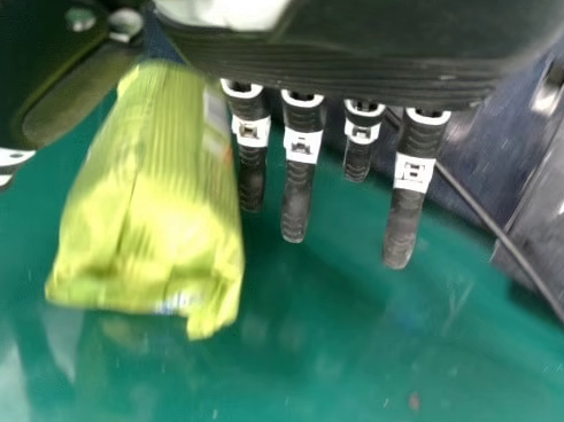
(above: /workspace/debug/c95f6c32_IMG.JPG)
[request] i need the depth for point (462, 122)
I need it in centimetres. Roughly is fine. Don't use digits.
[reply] Nineteen centimetres.
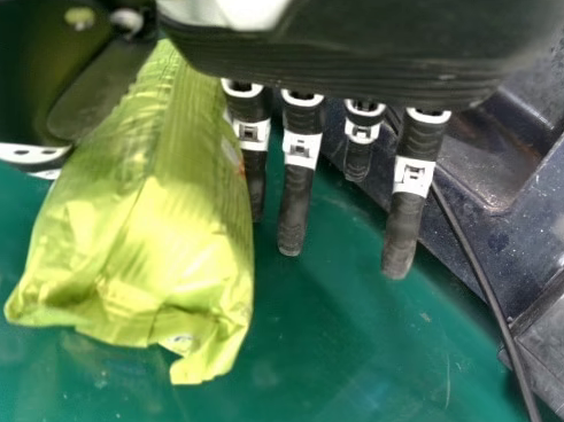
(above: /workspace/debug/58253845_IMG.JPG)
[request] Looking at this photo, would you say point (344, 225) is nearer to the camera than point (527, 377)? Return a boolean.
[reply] False
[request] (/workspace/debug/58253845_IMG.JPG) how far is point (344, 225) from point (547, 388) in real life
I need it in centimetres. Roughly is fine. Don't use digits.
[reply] Eleven centimetres.
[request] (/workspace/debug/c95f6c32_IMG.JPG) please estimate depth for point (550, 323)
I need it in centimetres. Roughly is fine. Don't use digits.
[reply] Seventeen centimetres.
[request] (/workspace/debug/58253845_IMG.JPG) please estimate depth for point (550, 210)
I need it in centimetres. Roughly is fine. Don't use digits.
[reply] Fifteen centimetres.
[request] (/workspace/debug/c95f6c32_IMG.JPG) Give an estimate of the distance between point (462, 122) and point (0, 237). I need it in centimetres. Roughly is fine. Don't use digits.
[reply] Twenty-one centimetres.
